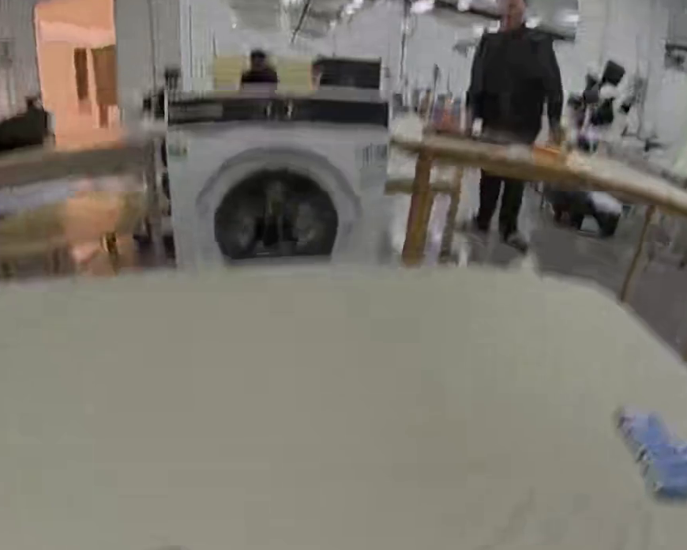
[INFO] camera range to the point at (x=362, y=146): 119 cm.
[INFO] distance camera to the point at (x=343, y=204): 126 cm.
[INFO] camera depth of the point at (x=116, y=14): 480 cm.
[INFO] the point at (x=482, y=296)–the point at (x=362, y=146) distance: 61 cm.
[INFO] nearest pick (the point at (x=191, y=544), the point at (x=185, y=253)): The point at (x=191, y=544).
